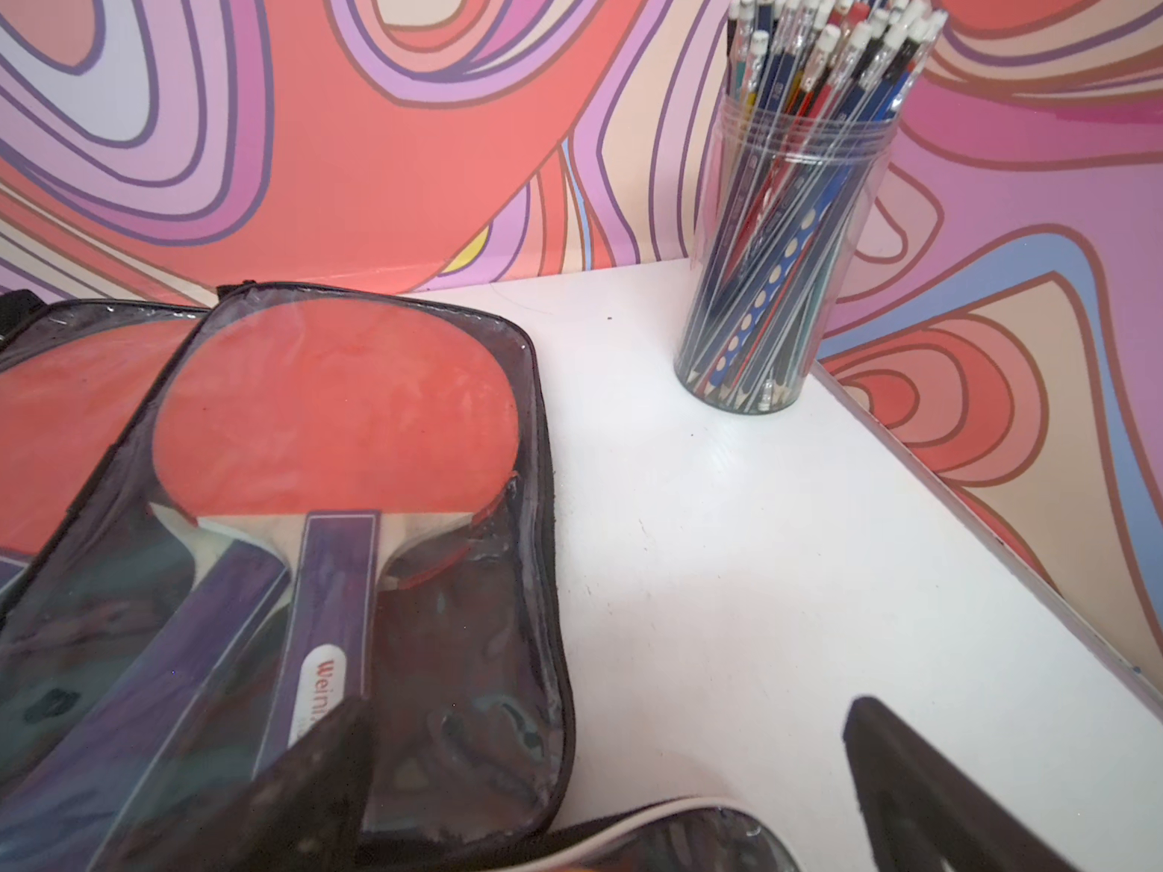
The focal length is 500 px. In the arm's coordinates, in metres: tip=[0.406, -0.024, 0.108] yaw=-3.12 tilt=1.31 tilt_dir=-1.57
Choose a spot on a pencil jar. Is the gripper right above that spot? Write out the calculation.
Pencil jar: at (775, 257)
Spot straight below the gripper: (594, 823)
Offset right in the picture: about 0.084 m
Offset up in the picture: about 0.210 m
Picture right, in the arm's axes = (cos(yaw), sin(yaw)) = (cos(-3.12), sin(-3.12)) = (-1.000, -0.022)
Picture up, in the arm's axes = (-sin(yaw), cos(yaw)) = (0.022, -1.000)
Move = offset right * picture right + offset up * picture up = 0.084 * (-1.000, -0.022) + 0.210 * (0.022, -1.000) = (-0.079, -0.212) m
Goal = tip + move = (0.406, -0.024) + (-0.079, -0.212) = (0.327, -0.236) m
Length of the move = sqrt((-0.079)^2 + (-0.212)^2) = 0.226 m
Lined up (within 0.02 m)? 0.226 >= 0.02, so no
